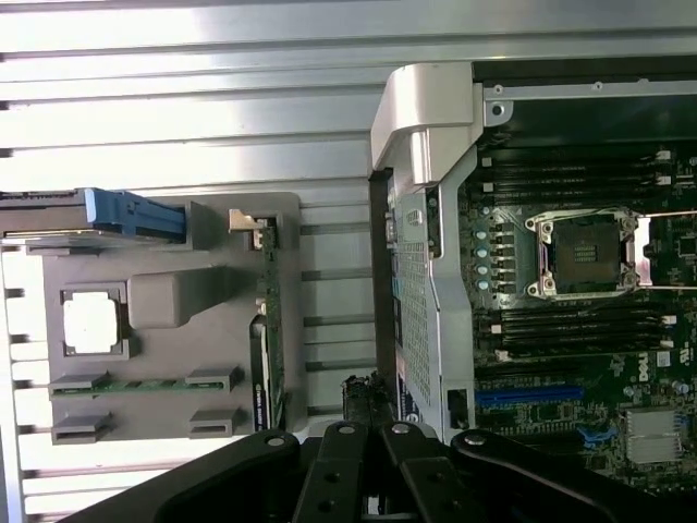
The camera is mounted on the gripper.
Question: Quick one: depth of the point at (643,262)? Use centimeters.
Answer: 35.0 cm

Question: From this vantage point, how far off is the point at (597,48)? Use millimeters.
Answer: 374 mm

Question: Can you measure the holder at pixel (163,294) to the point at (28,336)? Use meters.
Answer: 0.237 m

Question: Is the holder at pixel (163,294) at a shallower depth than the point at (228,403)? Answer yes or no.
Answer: yes

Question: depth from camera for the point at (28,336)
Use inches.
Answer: 14.5 in

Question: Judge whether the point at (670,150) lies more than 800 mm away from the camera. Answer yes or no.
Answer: no

